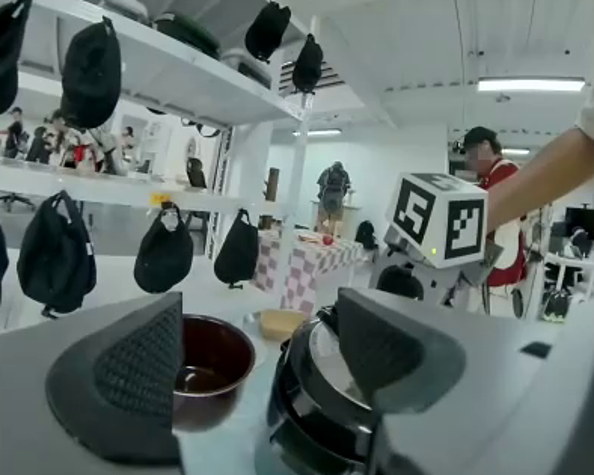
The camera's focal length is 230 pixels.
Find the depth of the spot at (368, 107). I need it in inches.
around 125.5in
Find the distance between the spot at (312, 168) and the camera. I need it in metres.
around 4.781m
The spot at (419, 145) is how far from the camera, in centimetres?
around 383.5cm
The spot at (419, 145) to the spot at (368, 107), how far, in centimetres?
around 136.6cm
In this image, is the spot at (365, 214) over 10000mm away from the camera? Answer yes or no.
no
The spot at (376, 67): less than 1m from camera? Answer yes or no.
no
